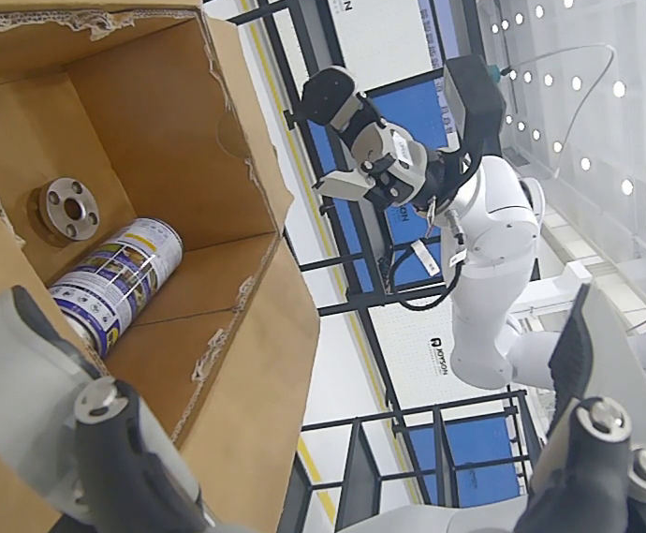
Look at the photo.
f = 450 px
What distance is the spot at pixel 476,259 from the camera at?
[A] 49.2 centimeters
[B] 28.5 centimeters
A

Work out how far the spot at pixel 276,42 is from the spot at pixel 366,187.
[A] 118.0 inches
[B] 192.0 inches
A

